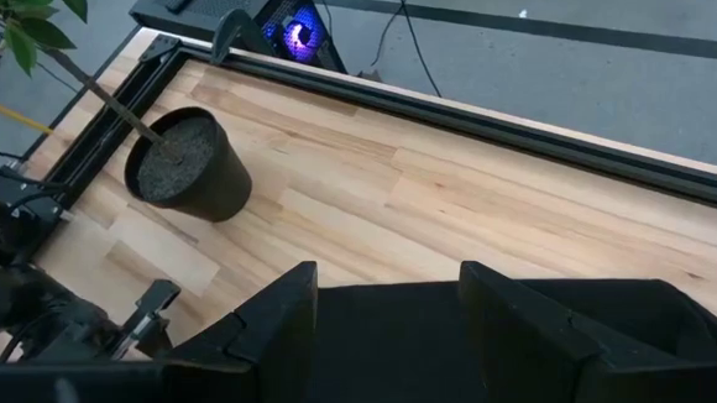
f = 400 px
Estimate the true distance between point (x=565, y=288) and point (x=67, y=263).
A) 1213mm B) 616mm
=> B) 616mm
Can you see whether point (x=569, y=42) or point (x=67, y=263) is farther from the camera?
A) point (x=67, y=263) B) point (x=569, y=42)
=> B) point (x=569, y=42)
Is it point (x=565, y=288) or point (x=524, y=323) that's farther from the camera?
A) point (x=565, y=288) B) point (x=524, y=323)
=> A) point (x=565, y=288)
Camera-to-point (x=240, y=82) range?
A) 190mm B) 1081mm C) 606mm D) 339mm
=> C) 606mm
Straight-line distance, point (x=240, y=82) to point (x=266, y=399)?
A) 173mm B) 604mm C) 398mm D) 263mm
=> B) 604mm
